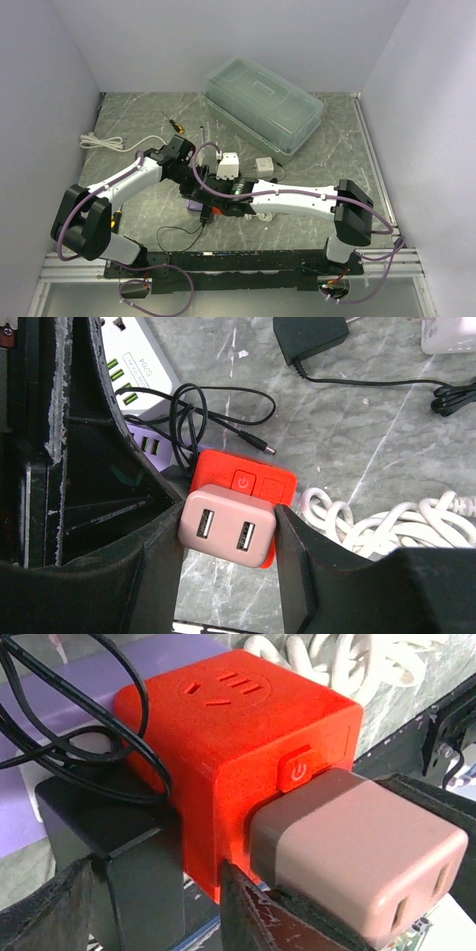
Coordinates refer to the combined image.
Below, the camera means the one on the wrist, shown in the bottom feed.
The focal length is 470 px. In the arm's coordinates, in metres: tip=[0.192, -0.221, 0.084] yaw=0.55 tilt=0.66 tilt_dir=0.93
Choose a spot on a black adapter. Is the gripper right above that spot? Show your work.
Black adapter: at (112, 846)
Going straight down, the gripper lands at: (155, 870)
Error right in the image ≈ -0.013 m
Error up in the image ≈ 0.015 m
Image right, in the arm's axes = (cos(yaw), sin(yaw)) = (cos(0.55), sin(0.55)) = (0.853, 0.523)
Image up, in the arm's axes = (-sin(yaw), cos(yaw)) = (-0.523, 0.853)
Move = error right * image right + error up * image up = -0.013 * (0.853, 0.523) + 0.015 * (-0.523, 0.853) = (-0.019, 0.006) m
Goal = tip + move = (0.192, -0.221) + (-0.019, 0.006) = (0.173, -0.215) m
Distance to move = sqrt((-0.019)^2 + 0.006^2) = 0.01992 m
Lined up (within 0.02 m)? 0.01992 < 0.02, so yes
